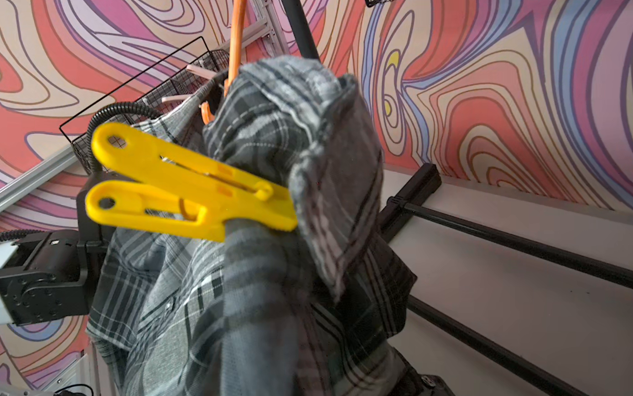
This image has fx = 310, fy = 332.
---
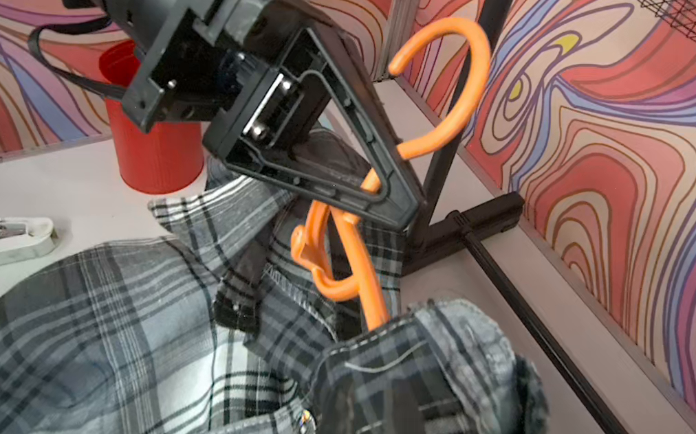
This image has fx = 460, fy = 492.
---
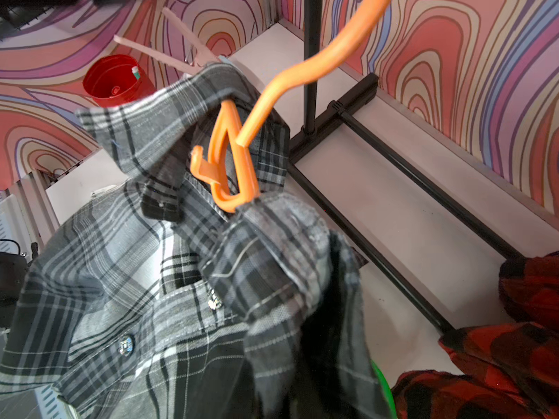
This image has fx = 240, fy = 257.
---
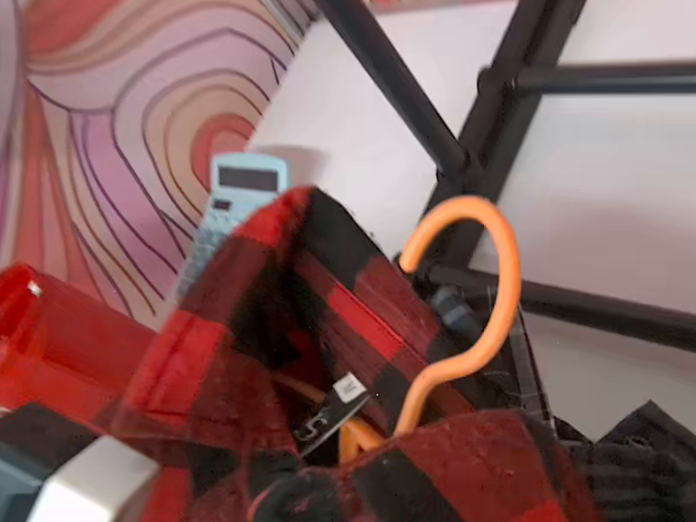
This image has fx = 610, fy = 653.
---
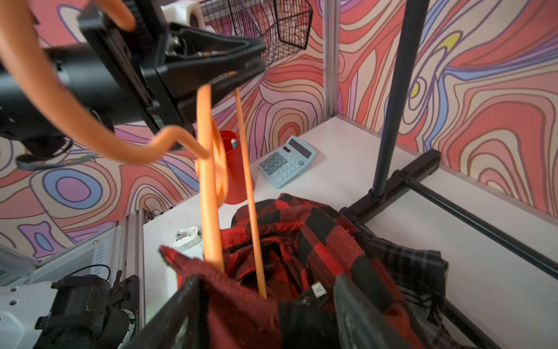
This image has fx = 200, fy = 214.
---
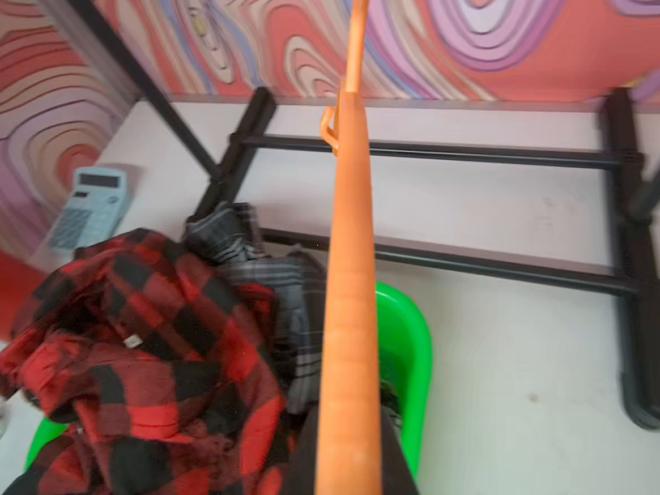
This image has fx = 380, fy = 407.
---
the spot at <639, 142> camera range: 47.7 centimetres
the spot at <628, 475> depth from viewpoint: 34.7 centimetres
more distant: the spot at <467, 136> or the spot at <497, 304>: the spot at <467, 136>
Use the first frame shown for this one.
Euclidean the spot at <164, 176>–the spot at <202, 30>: 72.8 centimetres
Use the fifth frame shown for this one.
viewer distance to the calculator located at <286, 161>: 57.1 centimetres
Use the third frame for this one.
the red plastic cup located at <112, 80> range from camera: 44.8 centimetres
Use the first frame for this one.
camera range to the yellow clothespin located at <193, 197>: 7.8 centimetres
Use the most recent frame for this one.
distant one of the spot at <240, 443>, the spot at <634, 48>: the spot at <634, 48>
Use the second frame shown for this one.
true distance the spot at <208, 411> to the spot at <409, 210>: 11.8 centimetres
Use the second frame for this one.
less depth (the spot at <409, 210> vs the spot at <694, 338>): the spot at <409, 210>
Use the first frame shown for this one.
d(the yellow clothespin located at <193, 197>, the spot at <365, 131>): 6.1 centimetres
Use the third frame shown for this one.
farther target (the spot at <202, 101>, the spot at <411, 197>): the spot at <411, 197>
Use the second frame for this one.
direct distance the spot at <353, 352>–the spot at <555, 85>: 58.5 centimetres
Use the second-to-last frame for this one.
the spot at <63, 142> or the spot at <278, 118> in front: the spot at <63, 142>
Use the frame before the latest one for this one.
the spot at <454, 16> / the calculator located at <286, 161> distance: 44.0 centimetres
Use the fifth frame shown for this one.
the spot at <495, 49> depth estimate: 34.8 centimetres
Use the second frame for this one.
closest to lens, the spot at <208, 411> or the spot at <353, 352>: the spot at <353, 352>
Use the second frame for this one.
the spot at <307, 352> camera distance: 20.6 centimetres
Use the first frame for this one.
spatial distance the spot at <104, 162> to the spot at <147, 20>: 69.3 centimetres
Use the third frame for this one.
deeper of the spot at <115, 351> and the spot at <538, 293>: the spot at <538, 293>
